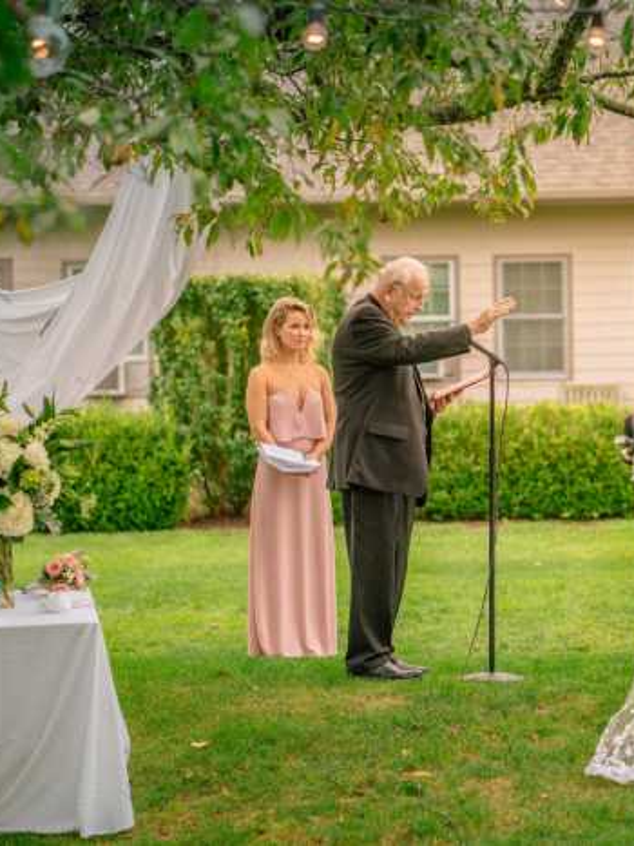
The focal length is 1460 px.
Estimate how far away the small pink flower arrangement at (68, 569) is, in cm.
620.7
